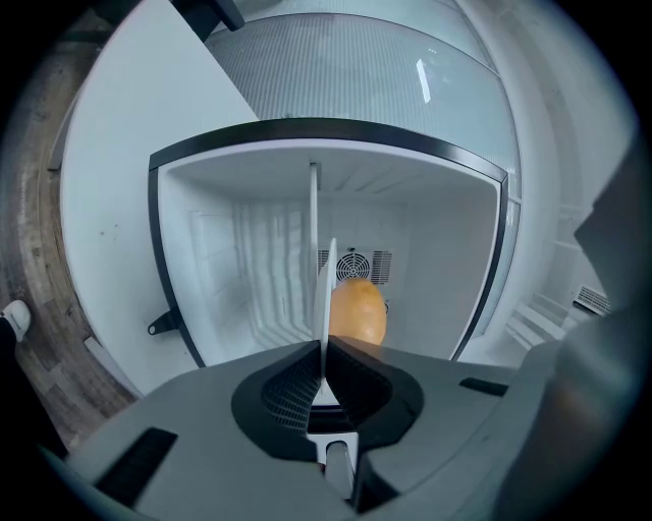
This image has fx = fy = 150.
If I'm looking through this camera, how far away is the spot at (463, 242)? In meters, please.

0.18 meters

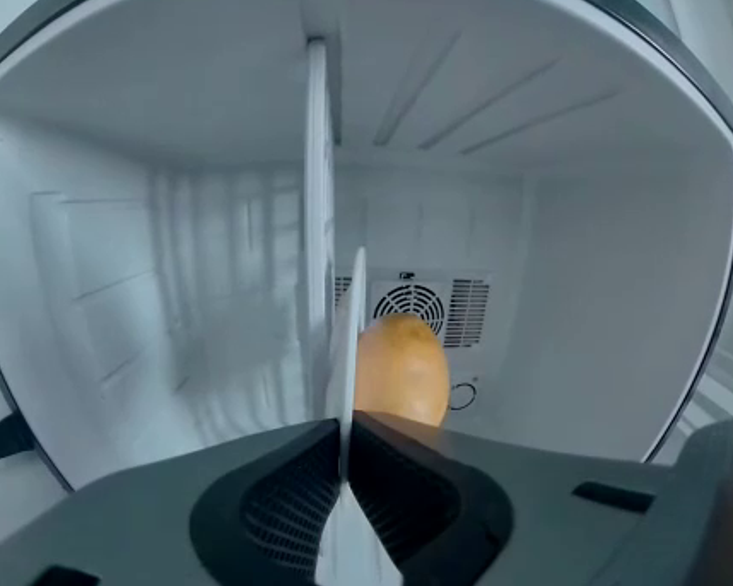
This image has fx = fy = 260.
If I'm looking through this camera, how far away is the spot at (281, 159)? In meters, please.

0.21 meters

